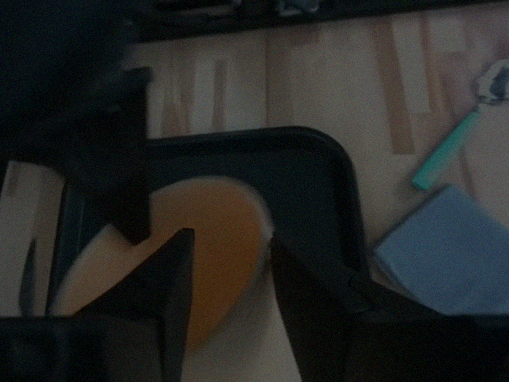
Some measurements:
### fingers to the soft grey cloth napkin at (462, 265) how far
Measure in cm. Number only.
33.9

